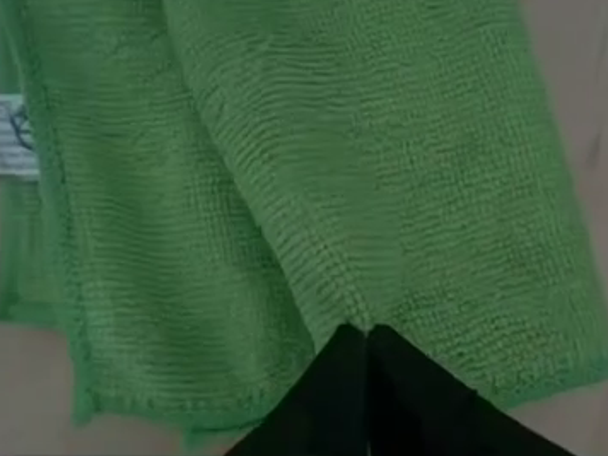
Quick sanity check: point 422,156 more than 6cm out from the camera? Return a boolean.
True
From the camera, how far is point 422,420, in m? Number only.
0.066
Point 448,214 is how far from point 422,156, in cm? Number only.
1.5
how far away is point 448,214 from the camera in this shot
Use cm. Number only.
12.6
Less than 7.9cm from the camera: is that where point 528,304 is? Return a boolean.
False
